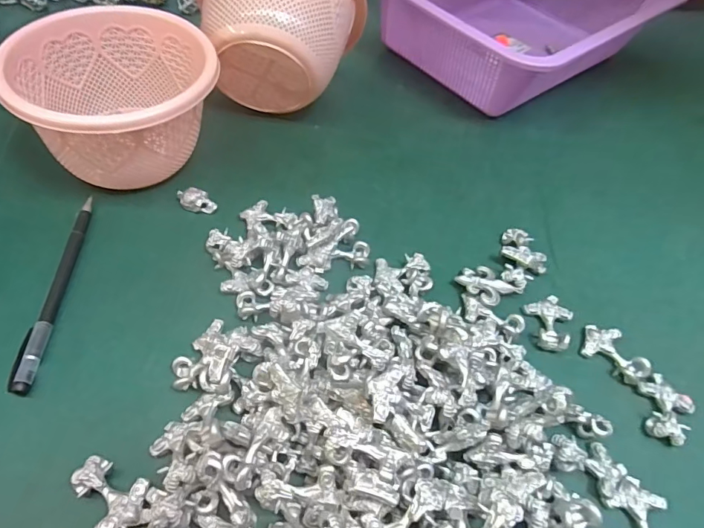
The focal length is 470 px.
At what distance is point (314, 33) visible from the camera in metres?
0.368

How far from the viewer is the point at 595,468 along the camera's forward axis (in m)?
0.284

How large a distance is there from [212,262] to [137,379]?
0.095 m

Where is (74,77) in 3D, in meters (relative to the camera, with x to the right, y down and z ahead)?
(-0.231, -0.155, 0.365)

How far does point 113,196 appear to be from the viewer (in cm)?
34.5

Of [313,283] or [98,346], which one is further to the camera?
[313,283]

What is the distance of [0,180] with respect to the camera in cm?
33.7

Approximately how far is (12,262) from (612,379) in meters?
0.408

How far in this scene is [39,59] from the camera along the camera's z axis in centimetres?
33.0

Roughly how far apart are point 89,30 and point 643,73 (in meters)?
0.580

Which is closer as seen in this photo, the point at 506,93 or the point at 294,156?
the point at 294,156

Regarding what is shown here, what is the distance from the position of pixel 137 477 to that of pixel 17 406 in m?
0.083

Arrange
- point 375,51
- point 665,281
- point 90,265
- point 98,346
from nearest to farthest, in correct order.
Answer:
point 98,346, point 90,265, point 665,281, point 375,51

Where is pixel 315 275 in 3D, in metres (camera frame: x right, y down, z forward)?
(-0.027, 0.008, 0.327)

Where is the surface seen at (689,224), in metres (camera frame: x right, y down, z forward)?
(0.277, -0.033, 0.440)

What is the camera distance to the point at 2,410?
0.241 metres

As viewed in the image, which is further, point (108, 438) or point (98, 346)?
point (98, 346)

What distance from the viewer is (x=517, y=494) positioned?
0.821 feet

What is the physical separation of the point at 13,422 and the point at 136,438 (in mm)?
70

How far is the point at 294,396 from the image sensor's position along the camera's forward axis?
239mm

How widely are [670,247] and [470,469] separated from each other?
0.902ft

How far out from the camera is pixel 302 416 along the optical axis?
0.813ft

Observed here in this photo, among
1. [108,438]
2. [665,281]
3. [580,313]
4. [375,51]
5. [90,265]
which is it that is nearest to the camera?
[108,438]
